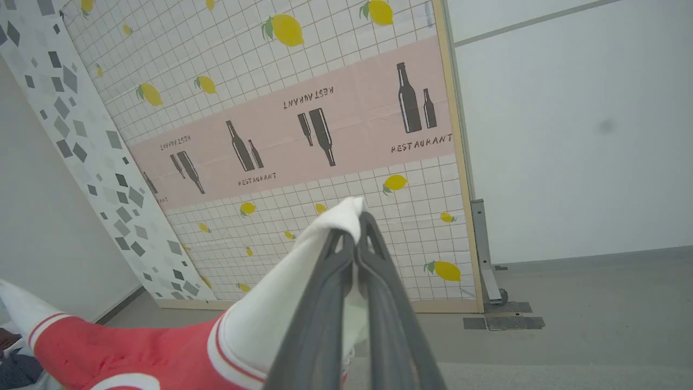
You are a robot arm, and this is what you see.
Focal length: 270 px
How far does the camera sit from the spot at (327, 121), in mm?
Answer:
818 millimetres
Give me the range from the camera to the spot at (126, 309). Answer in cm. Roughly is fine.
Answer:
172 centimetres
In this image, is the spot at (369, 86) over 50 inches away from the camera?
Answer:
no
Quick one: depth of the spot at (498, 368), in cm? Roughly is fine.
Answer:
46 centimetres
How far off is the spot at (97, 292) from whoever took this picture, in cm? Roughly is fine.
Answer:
162 centimetres
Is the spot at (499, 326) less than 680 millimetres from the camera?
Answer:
no
